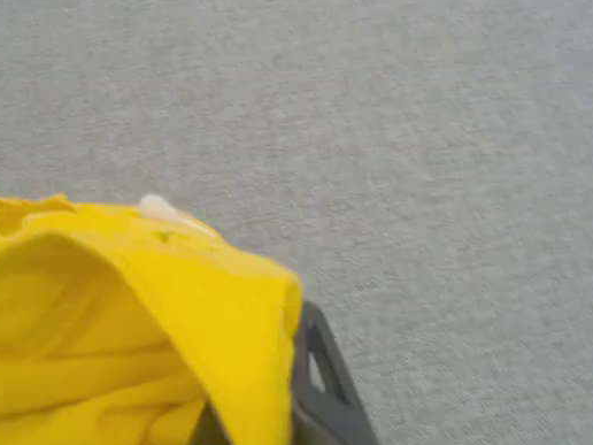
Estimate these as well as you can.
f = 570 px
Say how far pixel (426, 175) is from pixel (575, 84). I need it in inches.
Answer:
I get 2.7 inches.
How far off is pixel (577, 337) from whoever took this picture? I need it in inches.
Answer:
It's roughly 6.3 inches from the lens.
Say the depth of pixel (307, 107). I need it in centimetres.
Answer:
Pixel (307, 107) sits about 20.8 centimetres away.
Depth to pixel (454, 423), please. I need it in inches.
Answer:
5.9 inches from the camera.
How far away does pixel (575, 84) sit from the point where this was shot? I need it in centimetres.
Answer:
Pixel (575, 84) sits about 21.0 centimetres away.
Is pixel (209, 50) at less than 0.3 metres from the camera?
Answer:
yes
